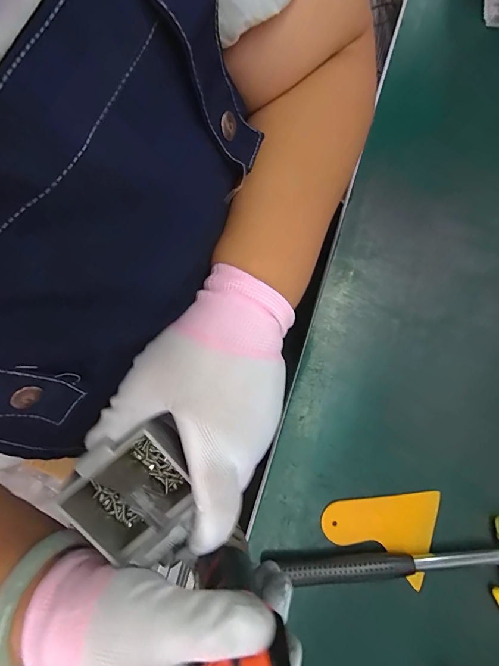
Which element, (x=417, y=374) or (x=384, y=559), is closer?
(x=384, y=559)

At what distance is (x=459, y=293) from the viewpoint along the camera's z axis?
357 mm

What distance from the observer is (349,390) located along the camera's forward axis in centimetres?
34.1

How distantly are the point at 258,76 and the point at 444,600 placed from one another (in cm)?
44.8

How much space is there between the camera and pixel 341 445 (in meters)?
0.33

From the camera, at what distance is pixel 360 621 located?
0.32 meters

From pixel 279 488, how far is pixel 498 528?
0.654 ft

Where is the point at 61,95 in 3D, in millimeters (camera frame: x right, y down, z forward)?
(-71, -90, 128)

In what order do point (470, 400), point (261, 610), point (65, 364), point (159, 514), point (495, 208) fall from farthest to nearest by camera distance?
point (495, 208)
point (470, 400)
point (159, 514)
point (65, 364)
point (261, 610)

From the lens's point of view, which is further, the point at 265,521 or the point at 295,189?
the point at 265,521

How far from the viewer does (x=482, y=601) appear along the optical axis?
1.000 ft

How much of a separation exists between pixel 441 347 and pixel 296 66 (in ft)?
0.94

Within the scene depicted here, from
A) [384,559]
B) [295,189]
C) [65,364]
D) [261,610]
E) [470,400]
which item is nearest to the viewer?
[261,610]

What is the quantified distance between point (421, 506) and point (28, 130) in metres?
0.39

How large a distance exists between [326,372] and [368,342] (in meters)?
0.06

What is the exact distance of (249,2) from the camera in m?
0.15

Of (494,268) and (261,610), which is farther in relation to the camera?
(494,268)

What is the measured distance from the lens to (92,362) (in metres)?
0.18

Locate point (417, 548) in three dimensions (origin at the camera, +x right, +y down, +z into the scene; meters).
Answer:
(0.154, 0.198, 0.310)

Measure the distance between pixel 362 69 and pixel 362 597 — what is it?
43.6 centimetres

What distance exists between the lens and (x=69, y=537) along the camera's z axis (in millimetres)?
213

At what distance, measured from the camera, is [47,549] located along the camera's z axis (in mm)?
202

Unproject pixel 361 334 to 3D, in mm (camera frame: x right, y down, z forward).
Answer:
(117, 2, 354)
